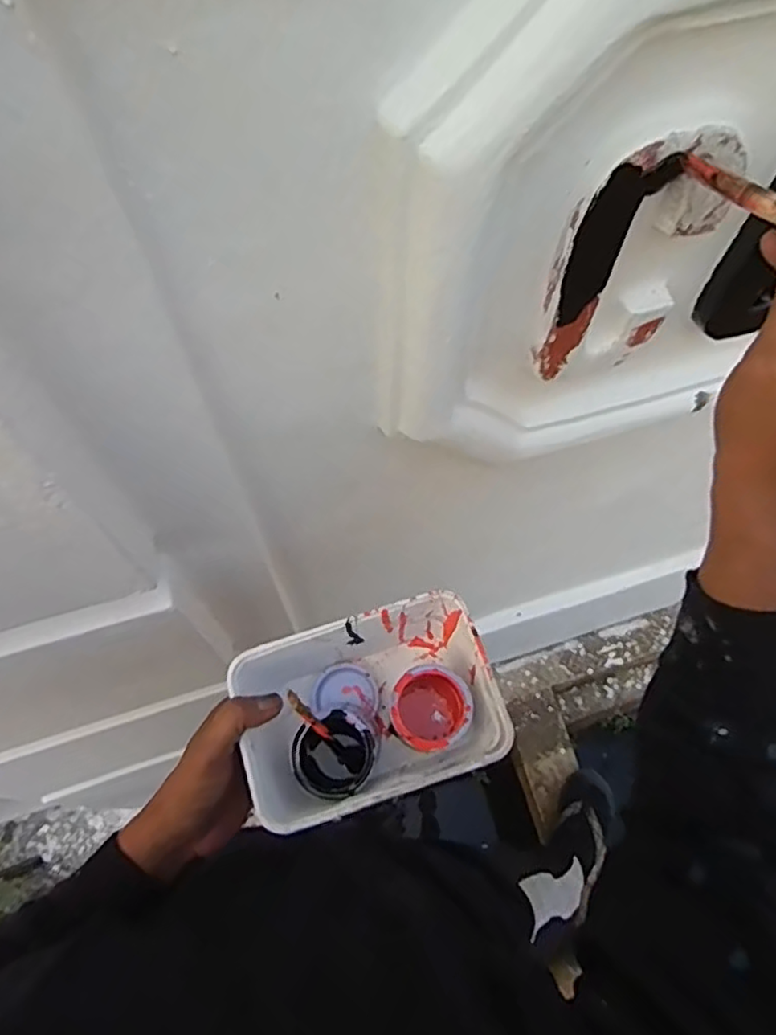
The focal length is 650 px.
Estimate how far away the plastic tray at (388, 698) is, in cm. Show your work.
Opposite edges: (241, 754), (492, 669)
Physical size ≈ 19.0 cm
Size in the image = √((492 − 241)² + (754 − 669)²) = 265 px
Depth = focal length × physical size ÷ size in the image = 650 × 19.0 ÷ 265 = 46.6 cm
